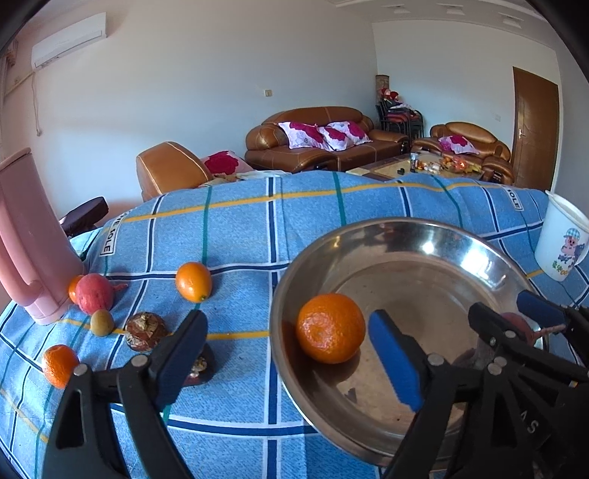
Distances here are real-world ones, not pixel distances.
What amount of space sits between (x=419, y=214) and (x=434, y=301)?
105 millimetres

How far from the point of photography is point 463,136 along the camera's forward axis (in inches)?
98.91

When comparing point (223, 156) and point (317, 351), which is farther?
point (223, 156)

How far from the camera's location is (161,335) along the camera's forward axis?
162mm

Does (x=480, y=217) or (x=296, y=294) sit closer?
(x=296, y=294)

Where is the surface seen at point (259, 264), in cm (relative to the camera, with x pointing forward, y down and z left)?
(24.0, 2.6, 3.7)

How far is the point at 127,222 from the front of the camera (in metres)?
0.26

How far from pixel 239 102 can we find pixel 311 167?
120.4 cm

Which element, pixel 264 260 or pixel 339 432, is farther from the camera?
pixel 264 260

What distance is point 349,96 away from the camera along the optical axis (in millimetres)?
3133

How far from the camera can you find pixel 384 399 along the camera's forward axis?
117mm

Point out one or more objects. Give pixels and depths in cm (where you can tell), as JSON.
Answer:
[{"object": "small orange", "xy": [59, 365]}, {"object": "pink jug", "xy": [25, 238]}, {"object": "oval orange fruit", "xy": [193, 281], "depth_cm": 19.5}, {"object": "steel bowl", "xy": [407, 224], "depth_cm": 22.6}]

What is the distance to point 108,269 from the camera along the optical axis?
23.4 cm

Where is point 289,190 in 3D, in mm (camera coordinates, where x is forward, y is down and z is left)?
(263, -57, 5)

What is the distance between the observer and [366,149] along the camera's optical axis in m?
2.45

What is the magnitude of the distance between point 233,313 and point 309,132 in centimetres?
232.1

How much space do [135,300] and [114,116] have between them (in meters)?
2.28

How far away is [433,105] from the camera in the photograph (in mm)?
2937
